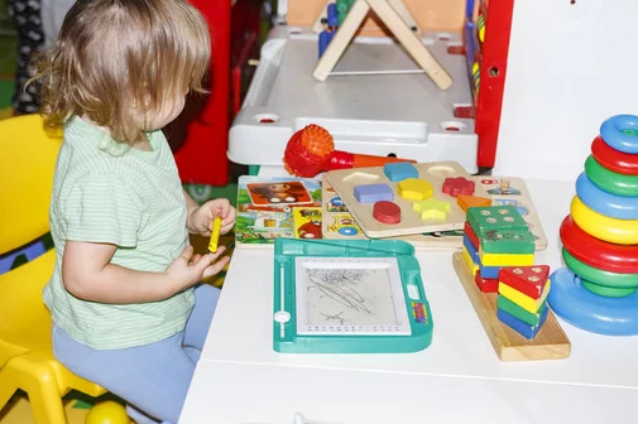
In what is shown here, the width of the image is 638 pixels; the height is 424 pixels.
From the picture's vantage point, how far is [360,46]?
1807 mm

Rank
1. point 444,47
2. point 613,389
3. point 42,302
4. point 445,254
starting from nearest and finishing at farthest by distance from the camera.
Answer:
point 613,389
point 445,254
point 42,302
point 444,47

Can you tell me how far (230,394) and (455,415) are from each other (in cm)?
22

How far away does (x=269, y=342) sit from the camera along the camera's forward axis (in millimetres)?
996

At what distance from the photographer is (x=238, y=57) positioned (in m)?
2.15

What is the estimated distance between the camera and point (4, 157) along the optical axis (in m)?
1.30

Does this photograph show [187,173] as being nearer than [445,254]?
No

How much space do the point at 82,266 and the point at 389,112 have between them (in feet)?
2.06

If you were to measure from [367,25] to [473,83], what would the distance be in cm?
41

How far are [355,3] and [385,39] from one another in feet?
0.84

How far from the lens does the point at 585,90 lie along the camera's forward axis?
4.38 feet

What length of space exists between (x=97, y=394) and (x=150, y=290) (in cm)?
22

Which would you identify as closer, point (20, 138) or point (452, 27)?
point (20, 138)

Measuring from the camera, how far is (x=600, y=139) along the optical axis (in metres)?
1.01

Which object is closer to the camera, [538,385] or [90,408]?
[538,385]

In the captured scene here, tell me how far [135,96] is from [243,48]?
3.86ft

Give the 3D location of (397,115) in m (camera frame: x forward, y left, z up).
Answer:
(1.50, -0.13, 0.15)

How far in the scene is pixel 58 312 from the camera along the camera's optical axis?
3.98 ft

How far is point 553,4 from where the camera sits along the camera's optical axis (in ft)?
4.19

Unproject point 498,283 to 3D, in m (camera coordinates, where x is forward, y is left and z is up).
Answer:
(1.04, -0.20, -0.08)

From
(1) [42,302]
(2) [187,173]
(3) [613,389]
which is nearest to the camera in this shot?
(3) [613,389]

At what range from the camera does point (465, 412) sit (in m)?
0.90

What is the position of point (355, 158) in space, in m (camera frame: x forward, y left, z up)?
(1.35, -0.05, 0.08)
